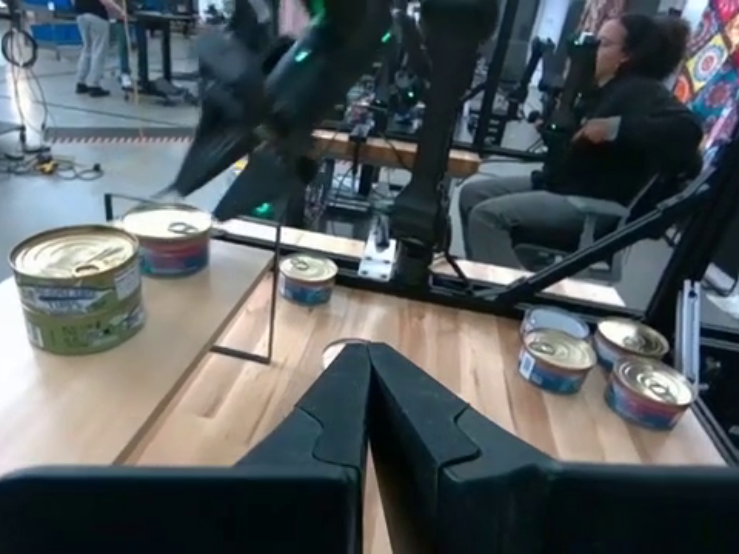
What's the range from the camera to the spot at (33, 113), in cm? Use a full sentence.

In camera coordinates, the spot at (33, 113) has a depth of 367.9 cm.

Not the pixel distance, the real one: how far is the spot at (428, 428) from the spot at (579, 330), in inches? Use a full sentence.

The 3D distance between the spot at (428, 428) and the spot at (579, 330) comes to 27.8 in.

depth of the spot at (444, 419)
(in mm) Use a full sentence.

The estimated depth of the spot at (444, 419) from the camera is 71 mm.

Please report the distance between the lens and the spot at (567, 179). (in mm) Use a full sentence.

The distance between the lens and the spot at (567, 179) is 2064 mm.

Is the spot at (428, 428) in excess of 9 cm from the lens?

No

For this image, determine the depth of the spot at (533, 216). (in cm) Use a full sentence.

The camera is separated from the spot at (533, 216) by 206.8 cm.

